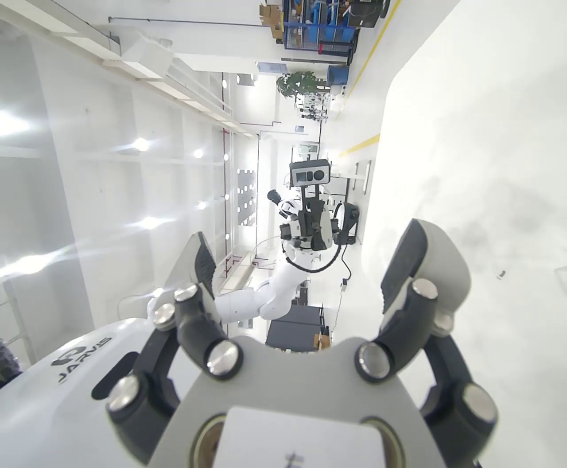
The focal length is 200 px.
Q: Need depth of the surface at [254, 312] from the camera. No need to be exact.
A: Around 61cm.
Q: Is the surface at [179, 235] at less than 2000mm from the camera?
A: No.
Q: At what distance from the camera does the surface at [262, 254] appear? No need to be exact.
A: Around 769cm.
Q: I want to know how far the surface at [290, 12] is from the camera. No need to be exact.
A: Around 369cm.
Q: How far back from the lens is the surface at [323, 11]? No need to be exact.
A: Around 352cm.
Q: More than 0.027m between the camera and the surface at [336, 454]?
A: Yes.
